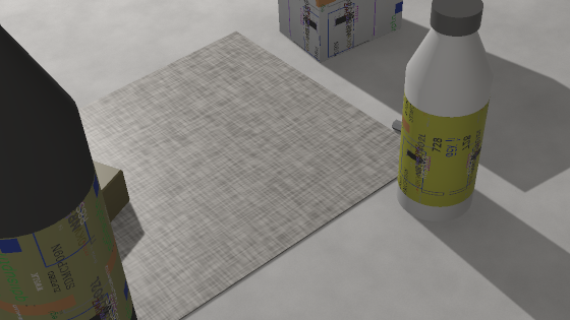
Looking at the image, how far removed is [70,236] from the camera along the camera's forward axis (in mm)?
378

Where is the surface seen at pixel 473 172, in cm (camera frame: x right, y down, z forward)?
(12.9, 0.9, 54.6)

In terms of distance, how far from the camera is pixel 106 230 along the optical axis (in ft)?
1.343

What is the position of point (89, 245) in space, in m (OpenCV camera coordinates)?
(-0.100, 0.044, 0.392)

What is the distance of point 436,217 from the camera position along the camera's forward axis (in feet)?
1.843

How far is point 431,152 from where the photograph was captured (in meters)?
0.523

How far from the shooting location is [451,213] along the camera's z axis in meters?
0.560

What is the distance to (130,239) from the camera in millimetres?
561

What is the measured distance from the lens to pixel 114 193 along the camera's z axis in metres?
0.567

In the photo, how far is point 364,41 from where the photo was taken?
0.733 m
